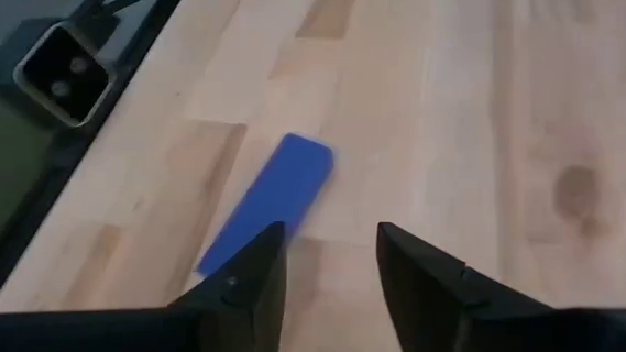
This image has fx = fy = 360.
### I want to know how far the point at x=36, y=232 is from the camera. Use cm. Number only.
18.4

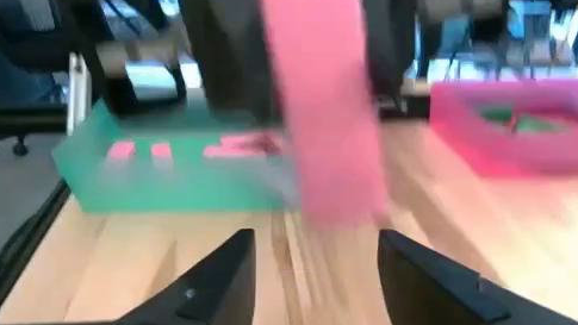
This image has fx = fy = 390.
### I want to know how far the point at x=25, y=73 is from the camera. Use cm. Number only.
242.5

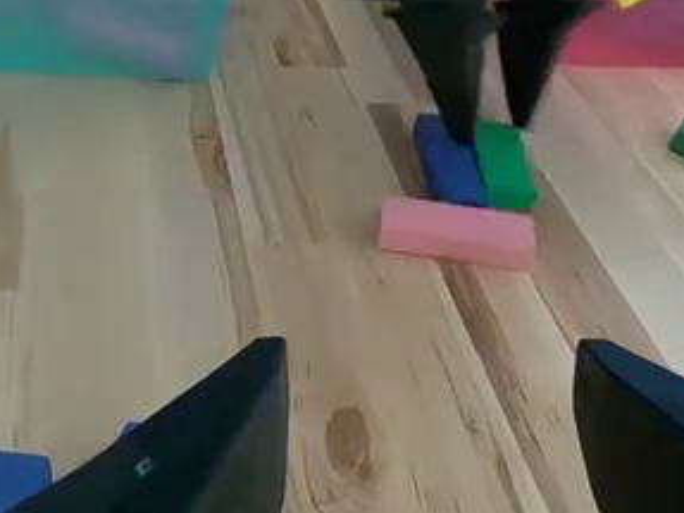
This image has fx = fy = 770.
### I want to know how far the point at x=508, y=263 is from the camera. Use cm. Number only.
36.8

